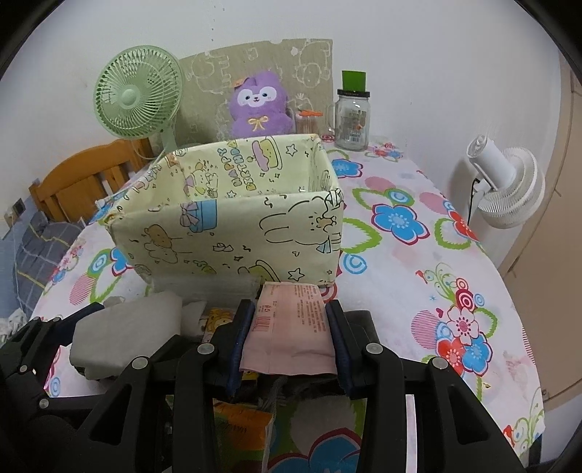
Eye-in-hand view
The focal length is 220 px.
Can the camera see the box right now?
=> yes
